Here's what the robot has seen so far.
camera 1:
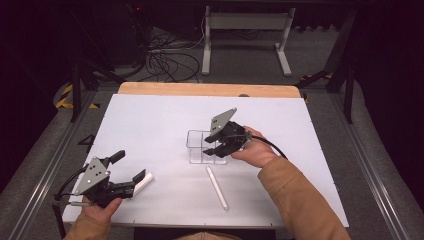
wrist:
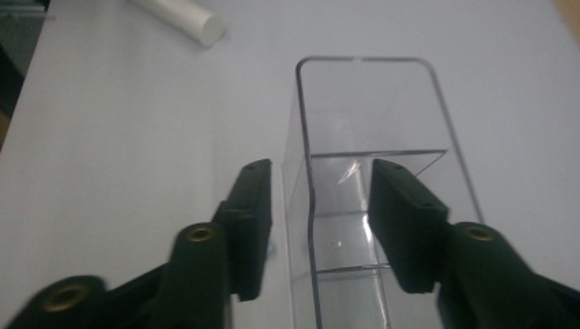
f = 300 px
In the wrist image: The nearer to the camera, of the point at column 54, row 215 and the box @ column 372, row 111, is the point at column 54, row 215.
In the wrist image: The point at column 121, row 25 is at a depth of 253mm.
